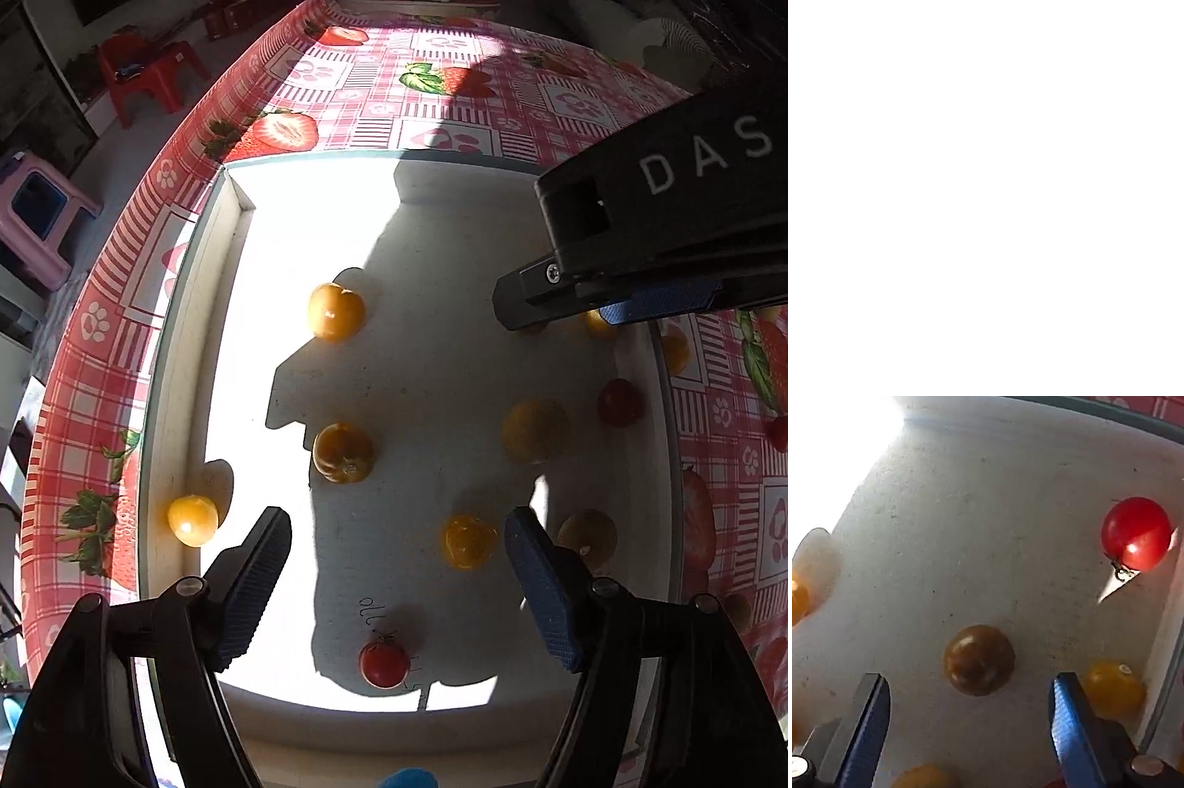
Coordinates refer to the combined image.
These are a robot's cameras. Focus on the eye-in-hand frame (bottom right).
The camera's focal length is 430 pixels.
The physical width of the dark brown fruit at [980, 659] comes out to 2.4 cm.
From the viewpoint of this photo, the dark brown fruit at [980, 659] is 12.9 cm away.
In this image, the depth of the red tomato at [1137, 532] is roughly 11.5 cm.
